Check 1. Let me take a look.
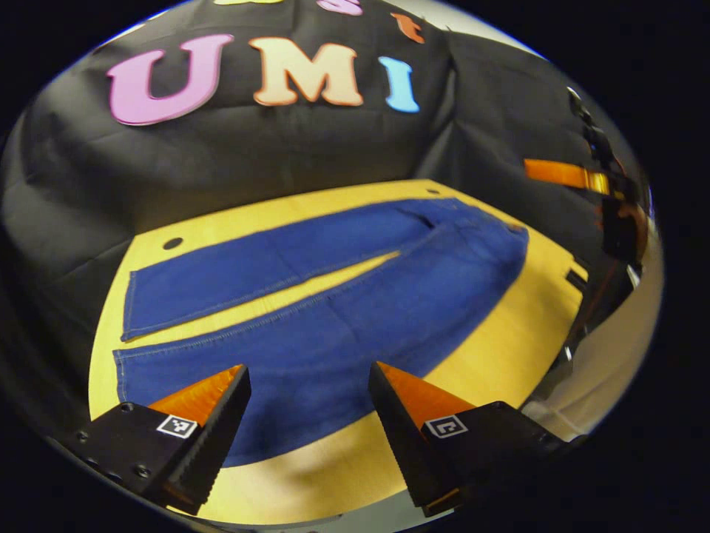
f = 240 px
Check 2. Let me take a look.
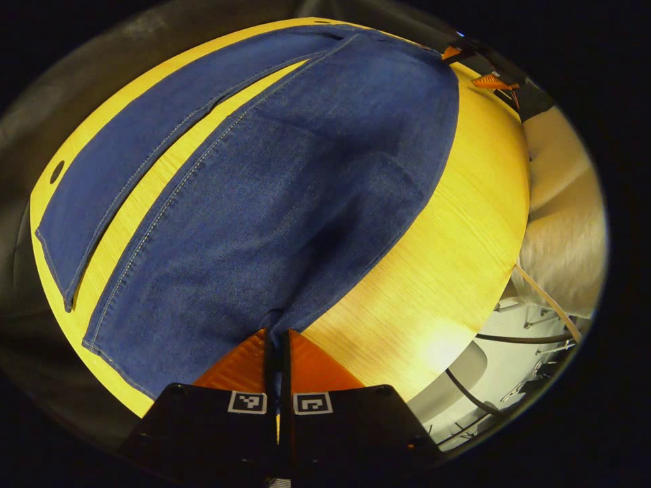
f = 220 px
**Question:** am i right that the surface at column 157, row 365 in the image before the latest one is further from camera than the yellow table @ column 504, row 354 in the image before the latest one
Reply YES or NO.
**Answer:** NO

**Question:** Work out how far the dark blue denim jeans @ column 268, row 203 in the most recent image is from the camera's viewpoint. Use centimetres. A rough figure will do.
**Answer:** 14 cm

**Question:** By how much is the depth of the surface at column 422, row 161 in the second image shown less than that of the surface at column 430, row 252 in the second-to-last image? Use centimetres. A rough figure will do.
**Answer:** 26 cm

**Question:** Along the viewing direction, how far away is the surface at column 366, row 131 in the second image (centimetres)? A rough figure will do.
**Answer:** 16 cm

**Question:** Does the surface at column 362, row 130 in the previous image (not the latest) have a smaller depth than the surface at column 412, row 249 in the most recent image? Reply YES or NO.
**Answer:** NO

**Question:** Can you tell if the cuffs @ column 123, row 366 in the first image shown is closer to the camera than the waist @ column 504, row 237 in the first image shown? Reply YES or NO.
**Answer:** YES

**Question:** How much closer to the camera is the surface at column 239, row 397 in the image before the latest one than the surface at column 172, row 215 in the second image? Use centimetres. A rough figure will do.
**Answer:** 4 cm

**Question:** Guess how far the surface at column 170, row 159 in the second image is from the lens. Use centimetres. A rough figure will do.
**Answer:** 15 cm

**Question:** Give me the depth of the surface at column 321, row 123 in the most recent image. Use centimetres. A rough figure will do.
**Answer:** 16 cm

